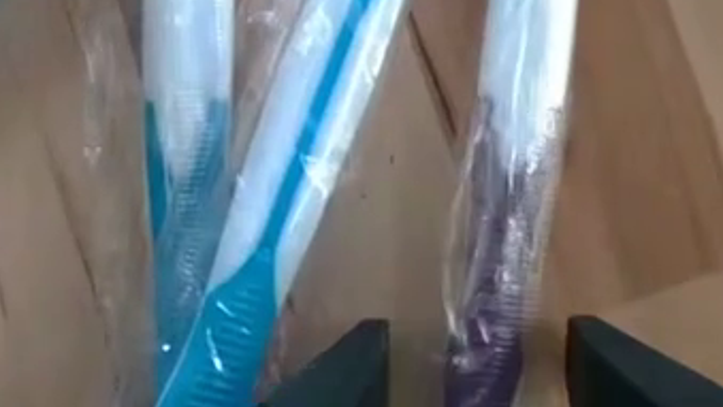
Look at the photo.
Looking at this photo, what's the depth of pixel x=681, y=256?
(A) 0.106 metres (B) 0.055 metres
A
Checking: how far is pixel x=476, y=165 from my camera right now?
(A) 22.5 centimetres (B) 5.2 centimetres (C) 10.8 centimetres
C
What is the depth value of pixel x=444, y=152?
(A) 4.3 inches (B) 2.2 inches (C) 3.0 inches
A
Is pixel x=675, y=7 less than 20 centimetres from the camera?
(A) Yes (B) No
A
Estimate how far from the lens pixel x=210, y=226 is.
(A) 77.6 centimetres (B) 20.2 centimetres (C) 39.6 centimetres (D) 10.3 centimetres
D
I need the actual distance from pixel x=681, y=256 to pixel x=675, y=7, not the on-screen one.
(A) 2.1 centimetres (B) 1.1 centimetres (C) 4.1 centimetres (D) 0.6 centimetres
C
